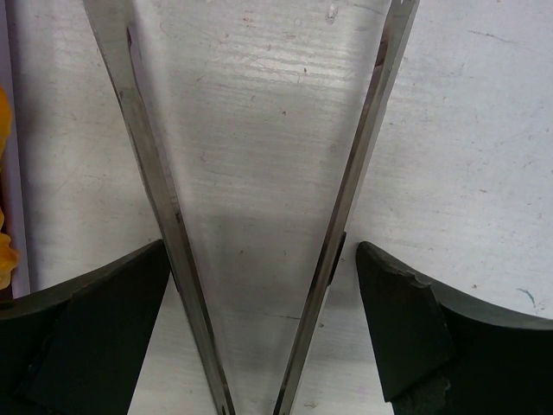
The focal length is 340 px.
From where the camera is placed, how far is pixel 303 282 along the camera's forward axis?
0.155 m

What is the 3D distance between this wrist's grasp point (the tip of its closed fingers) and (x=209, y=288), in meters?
0.032

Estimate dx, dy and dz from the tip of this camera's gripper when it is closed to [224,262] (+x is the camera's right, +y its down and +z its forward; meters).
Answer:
(-0.017, 0.006, 0.003)

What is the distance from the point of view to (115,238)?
150mm

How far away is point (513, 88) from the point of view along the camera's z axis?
131mm

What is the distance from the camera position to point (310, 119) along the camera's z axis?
135mm

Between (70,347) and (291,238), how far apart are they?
9.2 cm

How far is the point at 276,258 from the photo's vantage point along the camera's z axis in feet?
0.499

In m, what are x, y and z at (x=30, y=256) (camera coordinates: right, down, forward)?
(-0.112, 0.020, 0.153)

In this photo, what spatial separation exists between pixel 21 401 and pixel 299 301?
110 millimetres

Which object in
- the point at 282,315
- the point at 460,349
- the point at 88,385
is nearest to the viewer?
the point at 460,349

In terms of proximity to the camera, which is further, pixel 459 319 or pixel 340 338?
pixel 340 338

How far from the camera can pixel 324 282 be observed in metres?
0.155

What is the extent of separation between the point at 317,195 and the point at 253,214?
2.9cm

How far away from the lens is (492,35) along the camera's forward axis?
125mm

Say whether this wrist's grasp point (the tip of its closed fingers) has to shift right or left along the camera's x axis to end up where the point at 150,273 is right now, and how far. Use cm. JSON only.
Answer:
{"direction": "left", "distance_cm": 4.2}

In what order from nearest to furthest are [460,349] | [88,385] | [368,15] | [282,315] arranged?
[460,349] → [88,385] → [368,15] → [282,315]

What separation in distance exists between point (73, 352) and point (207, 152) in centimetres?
8.5

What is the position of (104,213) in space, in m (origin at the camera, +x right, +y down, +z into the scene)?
(-0.075, 0.001, 0.147)

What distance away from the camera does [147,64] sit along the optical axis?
129mm

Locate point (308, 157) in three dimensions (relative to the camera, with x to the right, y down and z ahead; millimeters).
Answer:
(13, -22, 139)

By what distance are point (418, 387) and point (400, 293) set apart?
25 millimetres

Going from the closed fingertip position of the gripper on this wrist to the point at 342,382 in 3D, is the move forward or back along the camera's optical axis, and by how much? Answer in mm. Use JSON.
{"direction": "forward", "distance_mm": 22}

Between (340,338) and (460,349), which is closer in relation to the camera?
(460,349)

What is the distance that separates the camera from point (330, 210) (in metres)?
0.145

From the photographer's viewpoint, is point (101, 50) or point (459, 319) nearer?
point (459, 319)

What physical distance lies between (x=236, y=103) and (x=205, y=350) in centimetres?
11.8
